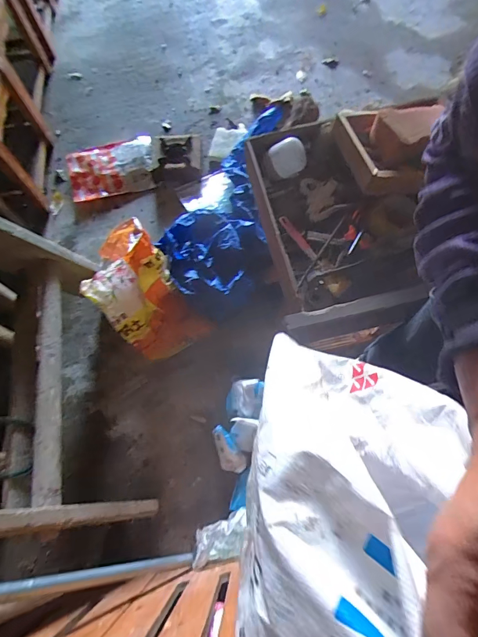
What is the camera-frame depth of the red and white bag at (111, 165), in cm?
148.0
